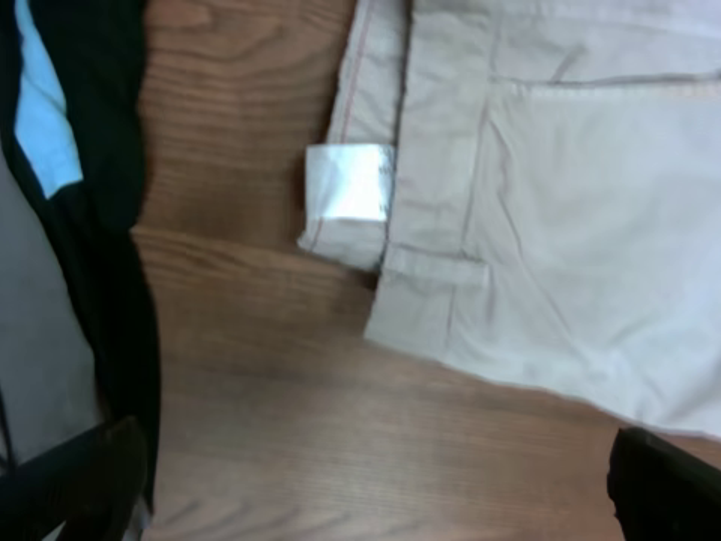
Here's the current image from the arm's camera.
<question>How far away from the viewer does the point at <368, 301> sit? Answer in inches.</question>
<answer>11.6 inches</answer>
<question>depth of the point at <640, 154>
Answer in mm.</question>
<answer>247 millimeters</answer>
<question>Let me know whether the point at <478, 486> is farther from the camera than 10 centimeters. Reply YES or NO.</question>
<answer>YES</answer>
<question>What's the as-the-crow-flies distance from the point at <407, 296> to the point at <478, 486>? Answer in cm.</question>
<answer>15.9 centimeters</answer>
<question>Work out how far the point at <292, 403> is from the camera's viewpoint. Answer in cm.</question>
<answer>30.1 centimeters</answer>
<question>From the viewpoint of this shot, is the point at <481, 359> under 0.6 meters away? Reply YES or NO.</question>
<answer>YES</answer>
